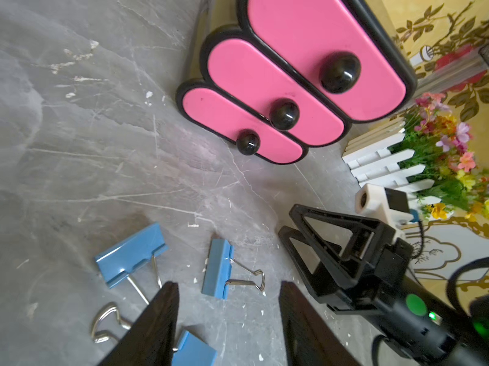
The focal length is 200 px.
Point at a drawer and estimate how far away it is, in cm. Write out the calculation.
Location: (241, 70)
Endpoints: (259, 113), (290, 76)
Span in pixels = sqrt((290 - 259)^2 + (113 - 76)^2) = 48 px
Real span ≈ 4.8 cm
Distance from the camera = focal length * real span / span in pixels = 200 * 4.8 / 48 = 20.0 cm
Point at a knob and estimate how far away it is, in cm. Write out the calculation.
Location: (341, 67)
Endpoints: (323, 64), (356, 81)
Span in pixels = sqrt((356 - 323)^2 + (81 - 64)^2) = 37 px
Real span ≈ 2.8 cm
Distance from the camera = focal length * real span / span in pixels = 200 * 2.8 / 37 = 15.1 cm
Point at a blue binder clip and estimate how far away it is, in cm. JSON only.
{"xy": [217, 277], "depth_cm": 19.9}
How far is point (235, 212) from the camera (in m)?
0.255
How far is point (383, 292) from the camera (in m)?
0.164
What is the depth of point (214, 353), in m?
0.167
